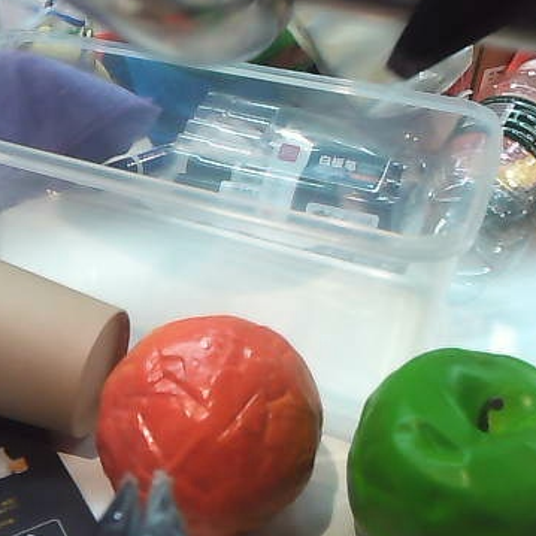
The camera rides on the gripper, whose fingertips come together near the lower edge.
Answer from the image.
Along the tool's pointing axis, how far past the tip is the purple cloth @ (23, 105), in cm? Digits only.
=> 35
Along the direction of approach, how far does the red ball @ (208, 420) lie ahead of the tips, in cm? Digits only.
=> 9
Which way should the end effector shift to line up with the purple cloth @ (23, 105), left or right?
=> left
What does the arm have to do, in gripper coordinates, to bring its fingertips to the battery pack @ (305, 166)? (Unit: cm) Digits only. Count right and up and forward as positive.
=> (6, -9, 33)
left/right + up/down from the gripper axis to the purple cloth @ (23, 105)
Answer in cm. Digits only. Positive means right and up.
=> (-11, -5)
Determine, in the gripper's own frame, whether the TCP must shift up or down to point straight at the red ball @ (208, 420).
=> down
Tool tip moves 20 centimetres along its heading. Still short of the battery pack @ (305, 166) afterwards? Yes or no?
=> yes
